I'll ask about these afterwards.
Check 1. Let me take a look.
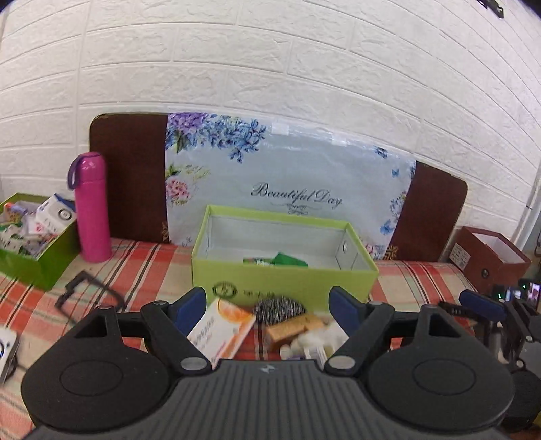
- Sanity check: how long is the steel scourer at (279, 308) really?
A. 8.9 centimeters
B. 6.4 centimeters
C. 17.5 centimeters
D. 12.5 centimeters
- B
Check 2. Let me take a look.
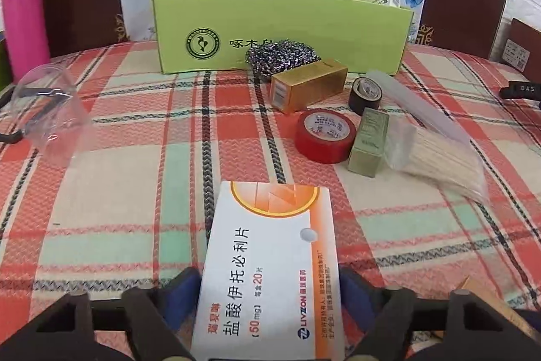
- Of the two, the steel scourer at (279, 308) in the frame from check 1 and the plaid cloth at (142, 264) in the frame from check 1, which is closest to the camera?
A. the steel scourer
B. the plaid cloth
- A
